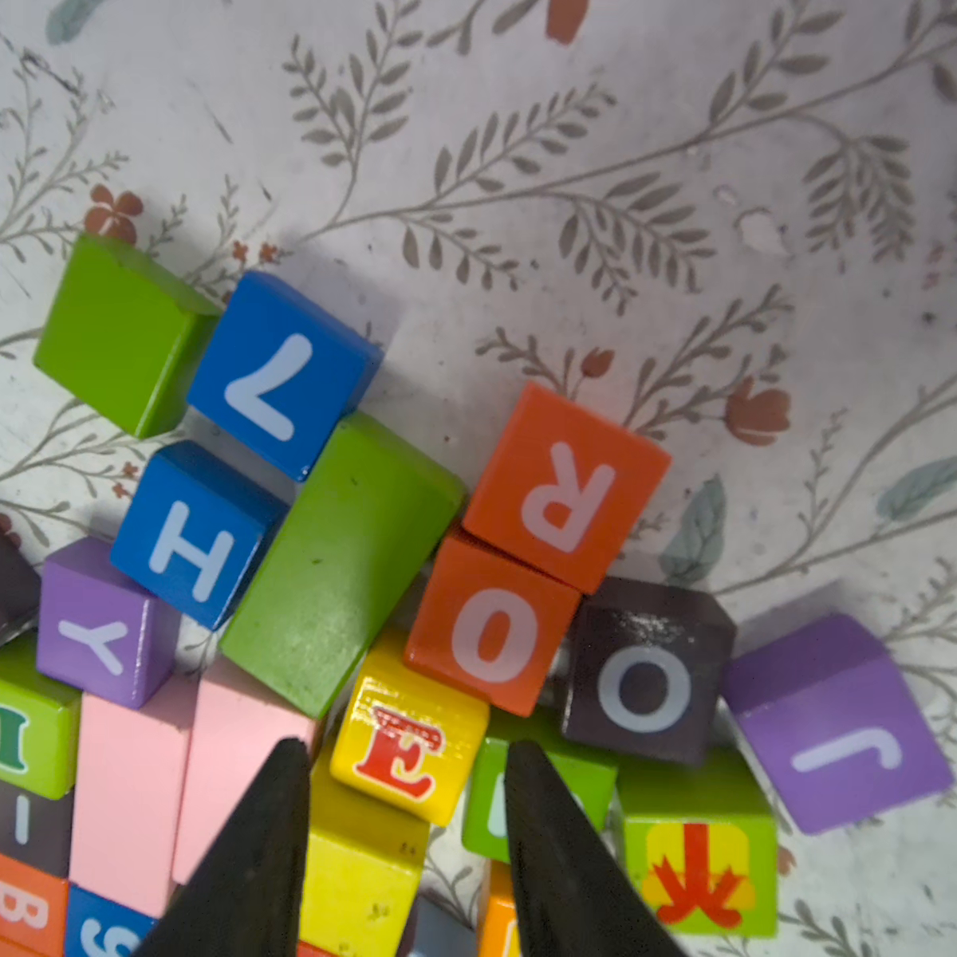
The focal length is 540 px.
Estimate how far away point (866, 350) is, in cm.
10.2
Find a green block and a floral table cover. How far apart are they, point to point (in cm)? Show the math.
Green block: pixel (379, 503), depth ~ 11.0 cm
Floral table cover: pixel (805, 227), depth ~ 9.9 cm
Difference across the image ~ 9.3 cm
Depth difference = 11.0 - 9.9 = 1.1 cm
Straight-line distance = sqrt(difference across the image**2 + depth difference**2) = sqrt(9.3**2 + 1.1**2) = 9.4 cm
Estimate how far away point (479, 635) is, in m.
0.111
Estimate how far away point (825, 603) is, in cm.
11.3
